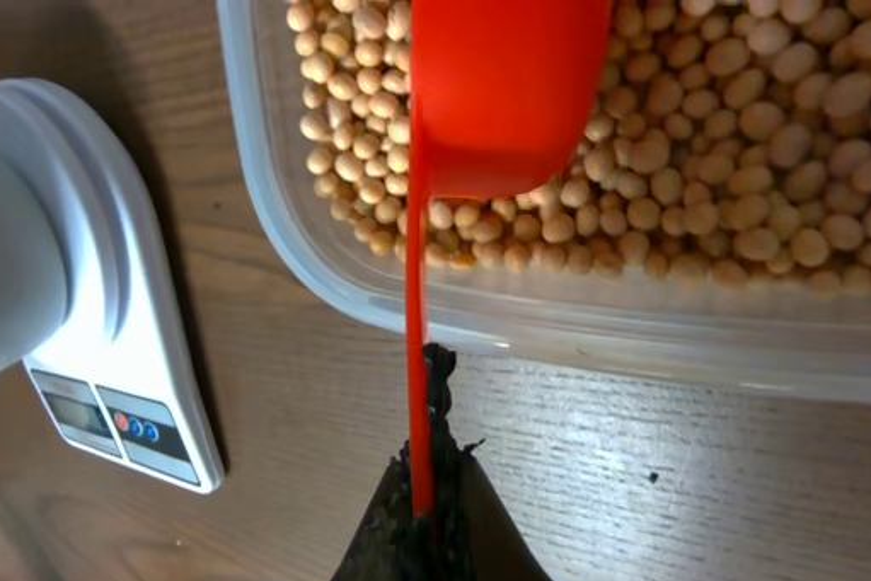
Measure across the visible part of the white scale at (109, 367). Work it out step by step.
True size: about 22.1 cm
Edge pixels: (8, 80), (166, 481)
Apparent size = sqrt((166 - 8)^2 + (481 - 80)^2) = 431 px
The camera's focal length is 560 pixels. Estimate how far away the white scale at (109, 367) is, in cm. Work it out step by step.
Distance = focal length * true size / apparent size = 560 * 22.1 / 431 = 28.7 cm
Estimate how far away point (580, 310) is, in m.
0.111
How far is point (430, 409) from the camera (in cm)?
8.5
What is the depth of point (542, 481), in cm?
20.5
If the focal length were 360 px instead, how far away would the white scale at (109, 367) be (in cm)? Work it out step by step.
Distance = focal length * true size / apparent size = 360 * 22.1 / 431 = 18.5 cm
